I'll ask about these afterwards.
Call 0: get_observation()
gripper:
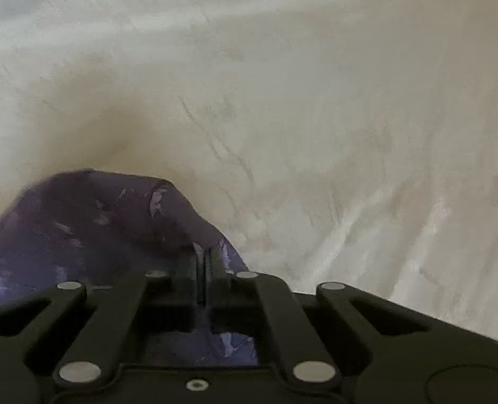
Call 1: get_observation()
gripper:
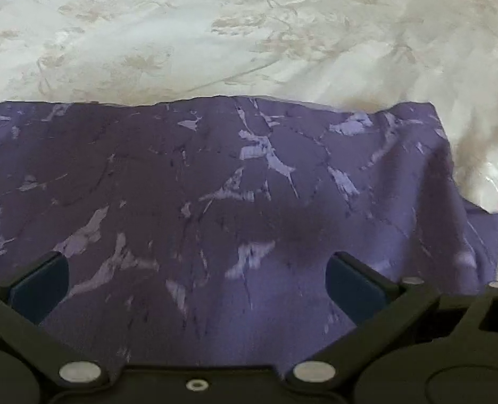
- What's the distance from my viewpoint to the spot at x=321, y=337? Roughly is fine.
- 7 inches
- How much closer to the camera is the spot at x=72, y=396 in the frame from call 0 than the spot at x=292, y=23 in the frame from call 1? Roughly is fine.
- 13 inches
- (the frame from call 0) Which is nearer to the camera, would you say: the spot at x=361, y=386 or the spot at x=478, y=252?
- the spot at x=361, y=386
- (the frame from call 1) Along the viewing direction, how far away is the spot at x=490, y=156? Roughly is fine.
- 9 inches
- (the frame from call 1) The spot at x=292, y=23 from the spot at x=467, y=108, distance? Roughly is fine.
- 8 inches
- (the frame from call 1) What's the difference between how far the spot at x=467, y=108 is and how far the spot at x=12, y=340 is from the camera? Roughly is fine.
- 8 inches
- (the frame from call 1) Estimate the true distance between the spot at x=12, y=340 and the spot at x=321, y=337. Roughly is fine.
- 5 inches
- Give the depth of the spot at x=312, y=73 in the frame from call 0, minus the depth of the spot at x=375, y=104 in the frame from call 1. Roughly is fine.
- 2 inches
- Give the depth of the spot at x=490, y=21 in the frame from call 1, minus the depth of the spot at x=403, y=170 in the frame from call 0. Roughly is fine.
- 4 inches
